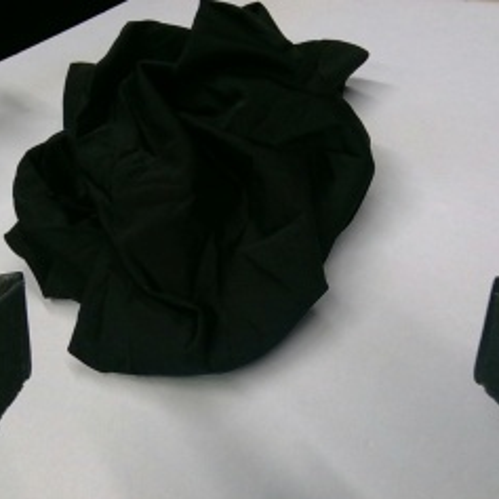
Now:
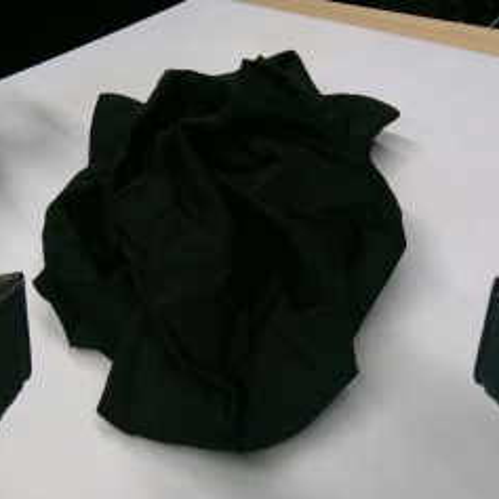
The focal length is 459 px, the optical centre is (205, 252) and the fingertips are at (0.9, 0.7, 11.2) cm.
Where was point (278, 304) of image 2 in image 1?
[247, 232]
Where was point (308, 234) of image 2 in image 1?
[270, 158]
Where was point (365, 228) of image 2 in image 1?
[332, 154]
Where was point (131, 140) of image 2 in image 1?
[93, 87]
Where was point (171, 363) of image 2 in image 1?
[138, 292]
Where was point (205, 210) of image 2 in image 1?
[168, 144]
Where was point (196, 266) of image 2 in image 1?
[160, 197]
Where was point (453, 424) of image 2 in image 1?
[427, 334]
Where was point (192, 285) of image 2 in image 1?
[156, 215]
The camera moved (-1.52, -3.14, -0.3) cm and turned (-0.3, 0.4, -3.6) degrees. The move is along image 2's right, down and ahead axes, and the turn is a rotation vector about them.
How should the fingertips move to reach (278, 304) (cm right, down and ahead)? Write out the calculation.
Same point in image 1: (247, 232)
Lens distortion: small
With the camera's turn undone = (247, 232) rotated by (0.3, -0.4, 3.6) degrees = (245, 232)
Disparity in y = 232 - 304 = -72 px
Pixels from centre = 232 - 252 = -20 px
Depth = (focal length * move down - pixels from centre * move ahead) / disparity = (459 * (-3.14) - (-20) * (-0.3)) / (-72) = (-1441.26 - 6) / (-72) = -1447.26 / (-72) = 20.1 cm
Right of the camera = (x - centre x) * depth / focal length = (278 - 205) * 20.1 / 459 = 3.2 cm
Down from the camera = (y - centre y) * depth / focal length = (304 - 252) * 20.1 / 459 = 2.3 cm
From the fingertips = (right, down, depth) - fingertips = (3.2, 2.3, 20.1) - (0.9, 0.7, 11.2) = (2.3, 1.6, 8.9) cm
Between the fingers? no
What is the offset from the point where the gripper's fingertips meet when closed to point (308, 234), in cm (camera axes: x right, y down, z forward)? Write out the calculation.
Same point in image 1: (270, 158)
Lens distortion: small
With the camera's turn undone = (270, 158) rotated by (0.3, -0.4, 3.6) degrees = (273, 160)
Disparity in y = 160 - 234 = -74 px
Pixels from centre = 160 - 252 = -92 px
Depth = (focal length * move down - pixels from centre * move ahead) / disparity = (459 * (-3.14) - (-92) * (-0.3)) / (-74) = (-1441.26 - 27.6) / (-74) = -1468.86 / (-74) = 19.8 cm
Right of the camera = (x - centre x) * depth / focal length = (308 - 205) * 19.8 / 459 = 4.4 cm
Down from the camera = (y - centre y) * depth / focal length = (234 - 252) * 19.8 / 459 = -0.8 cm
From the fingertips = (right, down, depth) - fingertips = (4.4, -0.8, 19.8) - (0.9, 0.7, 11.2) = (3.5, -1.5, 8.6) cm
Between the fingers? no
